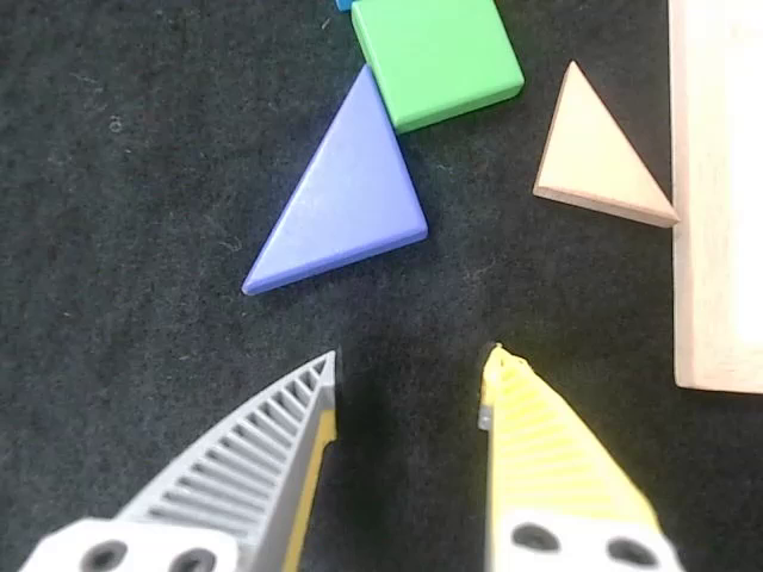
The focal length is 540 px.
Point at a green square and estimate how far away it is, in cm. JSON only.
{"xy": [438, 55], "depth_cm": 13.9}
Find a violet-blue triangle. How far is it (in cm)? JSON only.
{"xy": [346, 190], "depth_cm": 13.4}
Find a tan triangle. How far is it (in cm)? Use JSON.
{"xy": [595, 154], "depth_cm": 13.4}
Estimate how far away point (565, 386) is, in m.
0.134
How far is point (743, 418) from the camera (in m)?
0.131
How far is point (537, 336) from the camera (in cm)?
13.6
